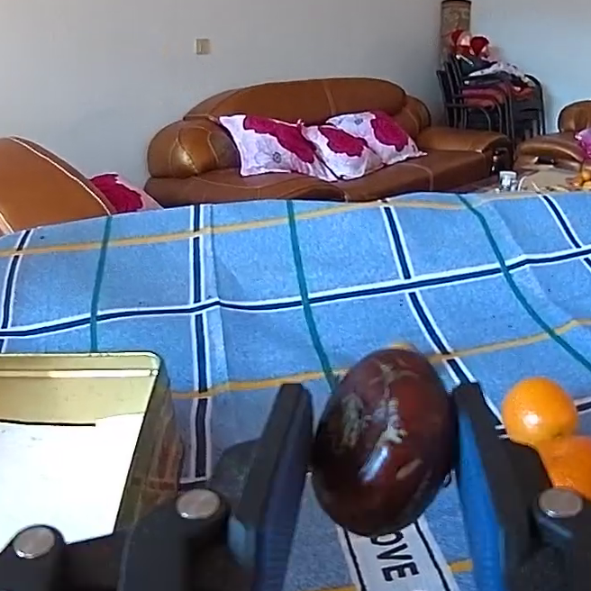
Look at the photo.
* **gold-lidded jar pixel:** Gold-lidded jar not visible
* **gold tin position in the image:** [33, 365]
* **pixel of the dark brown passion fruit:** [385, 445]
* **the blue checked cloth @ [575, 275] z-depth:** 0.423 m
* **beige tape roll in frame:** No
